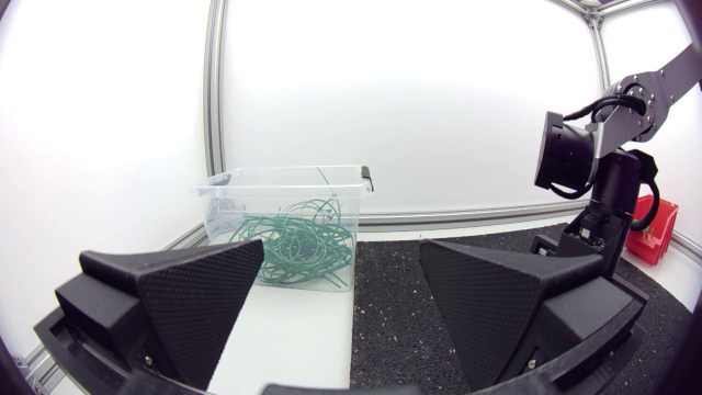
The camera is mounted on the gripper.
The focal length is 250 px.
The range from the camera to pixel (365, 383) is 18.3 centimetres.
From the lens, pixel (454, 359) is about 19.7 centimetres away.
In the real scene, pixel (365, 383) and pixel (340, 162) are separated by 49.7 centimetres, point to point.
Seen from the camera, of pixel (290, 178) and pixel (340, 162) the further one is pixel (340, 162).
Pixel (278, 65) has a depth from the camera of 57.8 centimetres.
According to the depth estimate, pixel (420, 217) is 58.9 centimetres from the camera.
